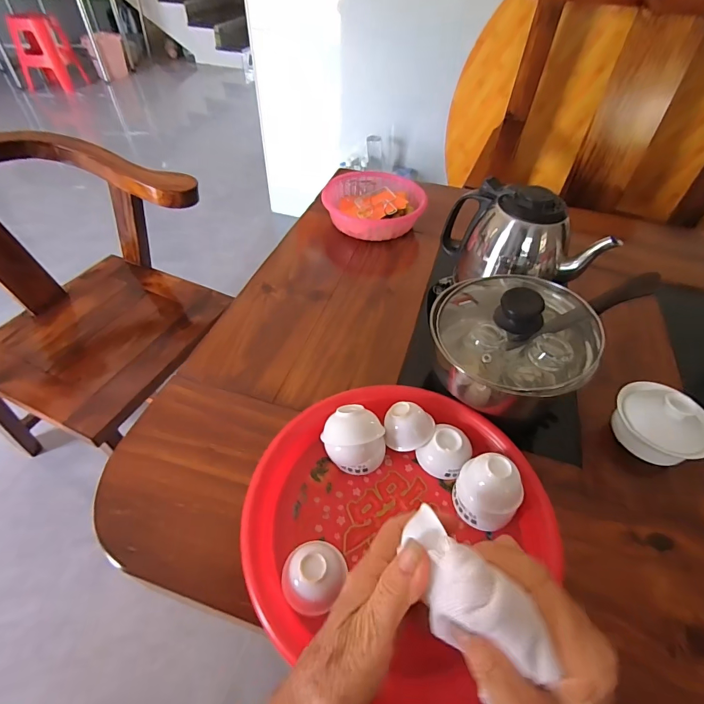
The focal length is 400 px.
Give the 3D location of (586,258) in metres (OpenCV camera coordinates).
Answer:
(0.270, -0.108, 0.460)

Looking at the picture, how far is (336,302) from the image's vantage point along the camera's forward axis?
0.556 metres

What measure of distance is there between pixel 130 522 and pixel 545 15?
1472 mm

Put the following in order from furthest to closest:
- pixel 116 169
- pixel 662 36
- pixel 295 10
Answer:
1. pixel 295 10
2. pixel 662 36
3. pixel 116 169

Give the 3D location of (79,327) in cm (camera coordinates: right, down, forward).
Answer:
(-69.0, -6.3, 101.0)

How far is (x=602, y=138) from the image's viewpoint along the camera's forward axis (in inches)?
46.82

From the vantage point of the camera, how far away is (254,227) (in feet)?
6.584

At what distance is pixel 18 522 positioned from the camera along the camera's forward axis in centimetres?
100.5

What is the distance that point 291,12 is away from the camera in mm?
1568

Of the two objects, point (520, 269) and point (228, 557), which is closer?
point (228, 557)

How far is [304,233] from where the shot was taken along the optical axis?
672mm

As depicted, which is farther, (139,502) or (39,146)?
(39,146)

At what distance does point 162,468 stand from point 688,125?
5.378 ft

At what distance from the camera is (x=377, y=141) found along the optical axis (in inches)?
61.57

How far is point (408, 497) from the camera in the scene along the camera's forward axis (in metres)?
0.370

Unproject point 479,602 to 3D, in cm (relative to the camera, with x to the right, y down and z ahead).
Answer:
(5.8, 11.4, 18.2)

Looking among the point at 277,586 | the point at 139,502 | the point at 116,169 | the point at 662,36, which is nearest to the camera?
the point at 277,586

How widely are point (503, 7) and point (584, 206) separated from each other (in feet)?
2.133

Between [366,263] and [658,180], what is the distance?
1.277m

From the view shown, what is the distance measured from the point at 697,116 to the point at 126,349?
1733 millimetres

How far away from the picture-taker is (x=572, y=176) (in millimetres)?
1259

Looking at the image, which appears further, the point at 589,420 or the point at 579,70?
the point at 579,70

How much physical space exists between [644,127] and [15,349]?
1737 millimetres
